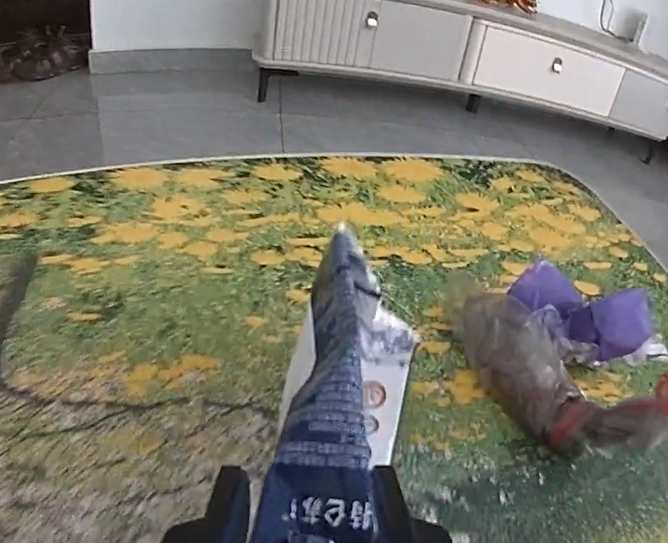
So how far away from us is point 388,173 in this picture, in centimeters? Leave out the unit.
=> 33.5
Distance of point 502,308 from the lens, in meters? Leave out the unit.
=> 0.221
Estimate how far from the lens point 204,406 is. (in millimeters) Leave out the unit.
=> 182
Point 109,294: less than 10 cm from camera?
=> Nope.
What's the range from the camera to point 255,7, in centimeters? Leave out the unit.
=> 161.0
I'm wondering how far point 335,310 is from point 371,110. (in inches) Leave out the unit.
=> 61.7
